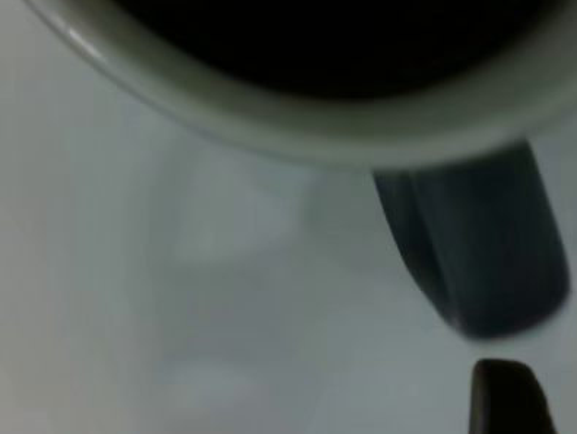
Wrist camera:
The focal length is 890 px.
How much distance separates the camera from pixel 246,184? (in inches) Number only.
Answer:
7.8
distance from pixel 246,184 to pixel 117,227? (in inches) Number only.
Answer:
1.2
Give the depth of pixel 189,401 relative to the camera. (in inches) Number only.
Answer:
8.3
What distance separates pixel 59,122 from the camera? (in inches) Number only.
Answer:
7.5
